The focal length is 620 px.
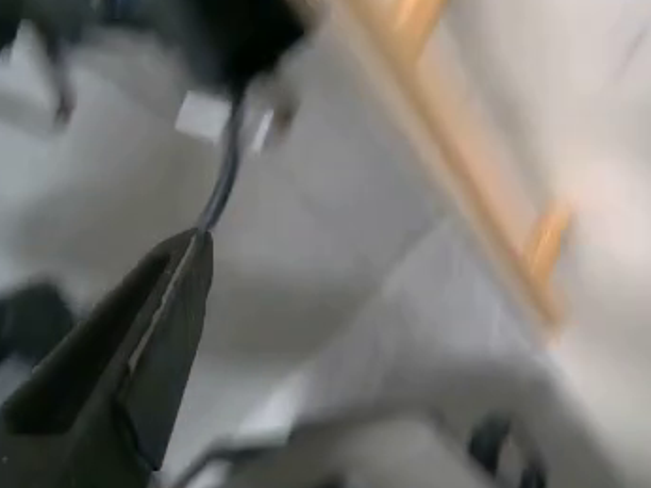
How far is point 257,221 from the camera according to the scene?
81.4 cm

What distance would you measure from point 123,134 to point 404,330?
0.470 m

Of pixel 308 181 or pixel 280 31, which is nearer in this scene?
pixel 280 31

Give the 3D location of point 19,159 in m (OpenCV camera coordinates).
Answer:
(-0.295, -0.082, 0.651)

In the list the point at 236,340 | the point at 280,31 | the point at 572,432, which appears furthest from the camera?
the point at 236,340

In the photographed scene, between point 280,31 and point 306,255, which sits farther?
point 306,255

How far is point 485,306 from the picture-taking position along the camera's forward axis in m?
0.855

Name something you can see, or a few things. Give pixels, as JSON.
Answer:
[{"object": "handle", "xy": [448, 127]}]

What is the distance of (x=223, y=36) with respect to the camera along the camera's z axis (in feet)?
0.585

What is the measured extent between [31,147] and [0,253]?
12.4 cm

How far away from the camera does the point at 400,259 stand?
3.163ft

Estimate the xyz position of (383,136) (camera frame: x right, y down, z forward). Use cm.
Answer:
(8.0, -14.3, 83.0)

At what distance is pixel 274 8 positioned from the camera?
184 millimetres

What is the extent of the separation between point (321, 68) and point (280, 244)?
24.3 centimetres

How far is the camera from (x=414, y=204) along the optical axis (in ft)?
3.006

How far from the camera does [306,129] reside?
77.1cm

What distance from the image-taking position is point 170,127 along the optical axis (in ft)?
2.292

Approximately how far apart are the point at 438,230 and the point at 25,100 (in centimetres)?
57.4
